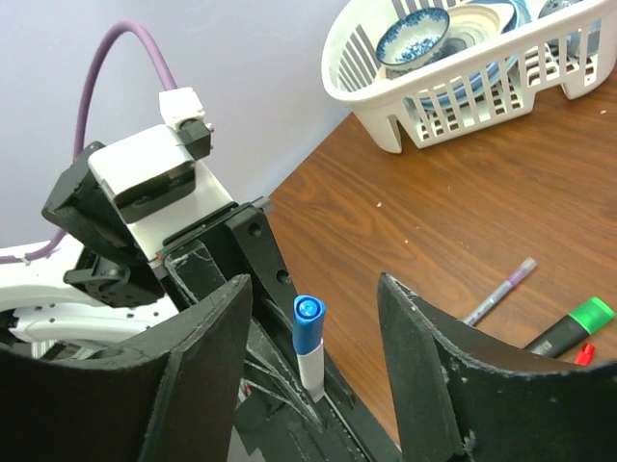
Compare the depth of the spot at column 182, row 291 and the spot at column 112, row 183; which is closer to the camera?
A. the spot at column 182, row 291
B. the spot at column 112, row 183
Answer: B. the spot at column 112, row 183
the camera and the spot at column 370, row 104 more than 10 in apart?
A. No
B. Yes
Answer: B. Yes
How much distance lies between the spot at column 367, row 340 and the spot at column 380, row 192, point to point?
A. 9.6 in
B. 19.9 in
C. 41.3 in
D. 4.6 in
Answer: A. 9.6 in
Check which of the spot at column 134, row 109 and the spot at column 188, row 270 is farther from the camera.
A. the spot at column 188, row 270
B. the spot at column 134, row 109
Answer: B. the spot at column 134, row 109
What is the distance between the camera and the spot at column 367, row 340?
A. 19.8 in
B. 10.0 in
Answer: A. 19.8 in
